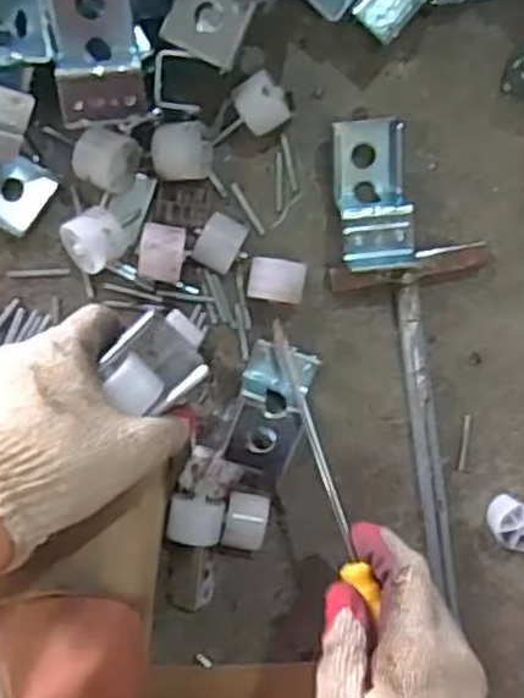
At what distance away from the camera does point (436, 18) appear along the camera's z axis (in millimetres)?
516

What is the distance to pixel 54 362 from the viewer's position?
0.381 meters

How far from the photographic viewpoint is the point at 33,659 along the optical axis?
0.439 m

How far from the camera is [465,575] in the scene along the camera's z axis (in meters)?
0.538

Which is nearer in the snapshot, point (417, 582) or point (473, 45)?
point (417, 582)

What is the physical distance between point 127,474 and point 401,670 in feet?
0.530

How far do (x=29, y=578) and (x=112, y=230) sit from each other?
8.08 inches

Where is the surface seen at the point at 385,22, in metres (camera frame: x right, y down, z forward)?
(0.075, -0.197, 0.475)

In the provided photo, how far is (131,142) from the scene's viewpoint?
0.486 metres

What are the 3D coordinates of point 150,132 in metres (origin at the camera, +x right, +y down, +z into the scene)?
(-0.066, -0.130, 0.478)

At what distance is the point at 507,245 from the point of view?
52.6 cm

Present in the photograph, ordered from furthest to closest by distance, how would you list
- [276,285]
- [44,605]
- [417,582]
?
1. [276,285]
2. [44,605]
3. [417,582]

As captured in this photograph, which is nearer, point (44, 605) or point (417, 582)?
point (417, 582)

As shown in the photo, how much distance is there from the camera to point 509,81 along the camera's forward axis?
51.9 centimetres

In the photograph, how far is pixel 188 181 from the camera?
50.1 cm

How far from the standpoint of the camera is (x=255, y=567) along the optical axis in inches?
20.95

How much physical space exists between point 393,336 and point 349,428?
6.9 cm

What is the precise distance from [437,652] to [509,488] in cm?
18.5

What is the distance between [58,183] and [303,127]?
160 millimetres

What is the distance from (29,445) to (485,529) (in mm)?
327

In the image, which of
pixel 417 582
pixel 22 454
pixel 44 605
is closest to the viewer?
pixel 22 454

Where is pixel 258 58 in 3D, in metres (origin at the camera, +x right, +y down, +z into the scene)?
(-0.002, -0.186, 0.509)

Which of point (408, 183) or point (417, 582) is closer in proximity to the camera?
point (417, 582)
